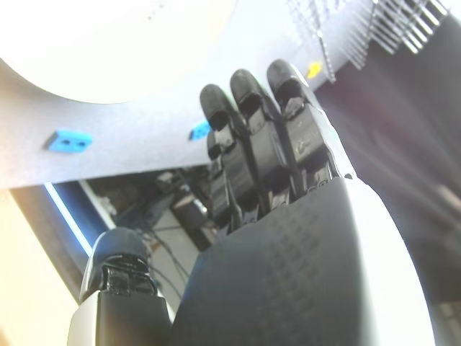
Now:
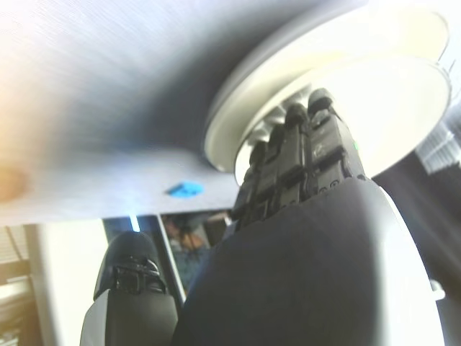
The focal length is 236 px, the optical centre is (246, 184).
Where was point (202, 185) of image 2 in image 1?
[88, 132]
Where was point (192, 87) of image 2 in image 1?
out of view
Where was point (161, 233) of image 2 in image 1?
[99, 215]
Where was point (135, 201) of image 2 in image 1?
[9, 163]
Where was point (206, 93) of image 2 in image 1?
out of view
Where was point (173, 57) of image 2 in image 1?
out of view
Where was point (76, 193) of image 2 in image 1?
out of view
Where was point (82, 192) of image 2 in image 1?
out of view
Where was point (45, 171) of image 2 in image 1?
out of view
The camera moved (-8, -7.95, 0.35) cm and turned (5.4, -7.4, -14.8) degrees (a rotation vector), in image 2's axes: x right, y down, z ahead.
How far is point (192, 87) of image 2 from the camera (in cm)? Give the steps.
Same point in image 1: out of view, so can't triangulate
Estimated depth ≈ 15.1 cm
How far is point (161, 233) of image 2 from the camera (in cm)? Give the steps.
Same point in image 1: (99, 215)
Lens distortion: small
With the camera's turn undone = (99, 215) rotated by (-5.4, 7.4, 14.8) degrees = (132, 202)
Disparity in y = 202 − 233 = -31 px
Pixels from centre = 202 − 184 = 18 px
Depth = (focal length × move down − pixels from centre × move ahead) / disparity = (236 × (-7.95) − 18 × 0.35) / (-31) = (-1876.2 − 6.3) / (-31) = -1882.5 / (-31) = 60.7 cm
